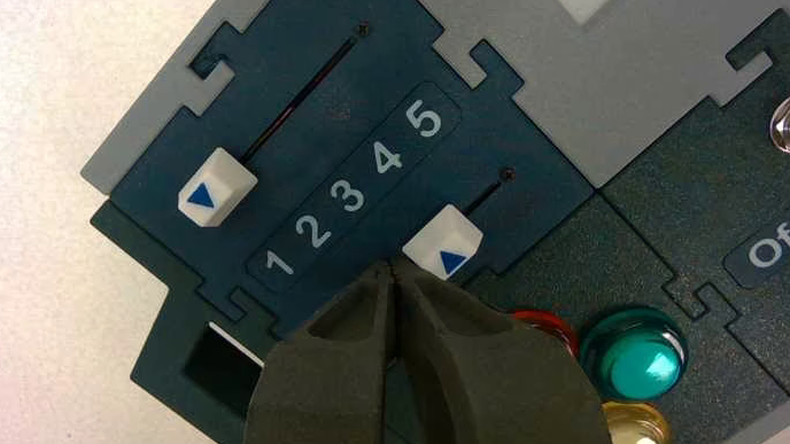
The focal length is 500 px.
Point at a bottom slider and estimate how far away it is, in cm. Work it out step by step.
Pixel: (443, 243)
Endpoints: (425, 225), (464, 264)
Size in the image = sqrt((464 - 425)**2 + (264 - 225)**2) = 55 px
Actual size ~ 1.5 cm
Distance from the camera = focal length * actual size / size in the image = 500 * 1.5 / 55 = 13.6 cm
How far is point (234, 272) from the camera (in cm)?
14.9
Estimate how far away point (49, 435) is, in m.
0.28
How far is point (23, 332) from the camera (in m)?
0.26
